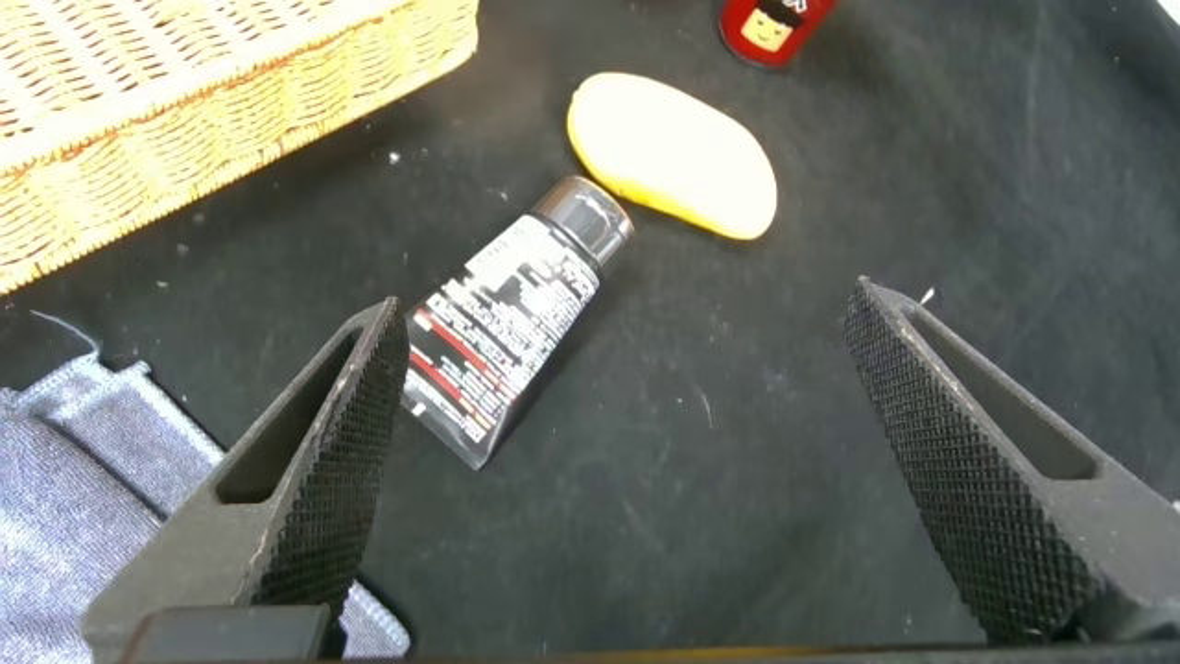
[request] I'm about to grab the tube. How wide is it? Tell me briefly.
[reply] It's about 5.3 cm across.
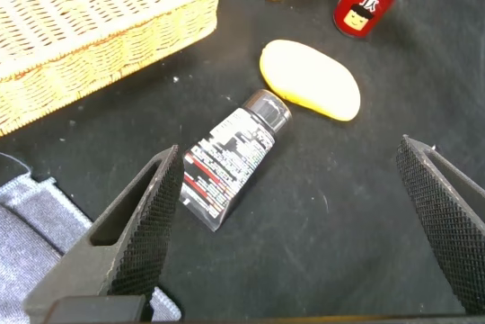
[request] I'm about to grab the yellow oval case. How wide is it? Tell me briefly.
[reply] It's about 6.1 cm across.
